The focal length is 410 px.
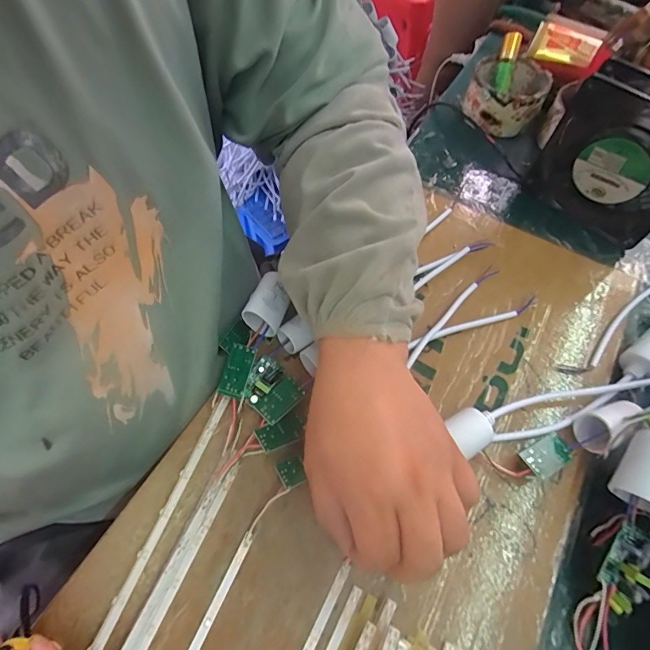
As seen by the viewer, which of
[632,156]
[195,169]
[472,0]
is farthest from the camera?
[472,0]

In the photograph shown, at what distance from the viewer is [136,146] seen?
216mm

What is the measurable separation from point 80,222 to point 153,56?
93mm

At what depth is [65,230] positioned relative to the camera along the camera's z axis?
8.49 inches

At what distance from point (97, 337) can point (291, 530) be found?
0.176 meters

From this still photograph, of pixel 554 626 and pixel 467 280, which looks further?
pixel 467 280

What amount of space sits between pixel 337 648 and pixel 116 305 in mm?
245

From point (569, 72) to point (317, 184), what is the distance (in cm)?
37.2

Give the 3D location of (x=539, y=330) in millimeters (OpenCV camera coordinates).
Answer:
(181, 5, 342)

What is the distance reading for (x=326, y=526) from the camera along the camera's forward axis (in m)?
0.249

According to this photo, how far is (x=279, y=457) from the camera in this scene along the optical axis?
0.276m

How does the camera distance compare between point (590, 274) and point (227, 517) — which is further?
point (590, 274)

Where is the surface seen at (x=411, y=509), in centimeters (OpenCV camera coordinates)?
(4.4, 9.5, 20.8)

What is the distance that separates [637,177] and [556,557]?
0.308m

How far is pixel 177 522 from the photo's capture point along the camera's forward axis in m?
0.266

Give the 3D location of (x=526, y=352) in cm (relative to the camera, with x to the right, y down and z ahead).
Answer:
(16.6, 2.3, 33.3)

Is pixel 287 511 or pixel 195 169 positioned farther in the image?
pixel 287 511

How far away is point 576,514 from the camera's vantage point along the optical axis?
27.6 centimetres

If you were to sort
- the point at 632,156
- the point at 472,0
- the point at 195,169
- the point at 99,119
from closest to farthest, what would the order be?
the point at 99,119 → the point at 195,169 → the point at 632,156 → the point at 472,0

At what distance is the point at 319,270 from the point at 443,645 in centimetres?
23.5

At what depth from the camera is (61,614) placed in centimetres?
24.4

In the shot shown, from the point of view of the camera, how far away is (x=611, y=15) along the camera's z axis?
1.835ft

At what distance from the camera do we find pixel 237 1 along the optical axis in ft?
0.738
